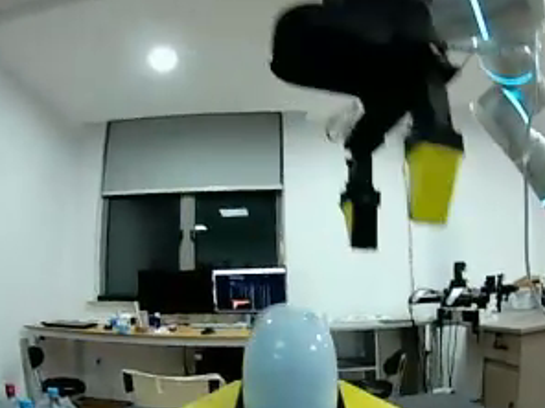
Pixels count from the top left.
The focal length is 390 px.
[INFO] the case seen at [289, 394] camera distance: 79 millimetres
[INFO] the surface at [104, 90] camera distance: 2685 millimetres
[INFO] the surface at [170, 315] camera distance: 2590 millimetres
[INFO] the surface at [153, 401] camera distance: 1349 millimetres
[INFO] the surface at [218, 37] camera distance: 2177 millimetres
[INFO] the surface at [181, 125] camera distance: 3335 millimetres
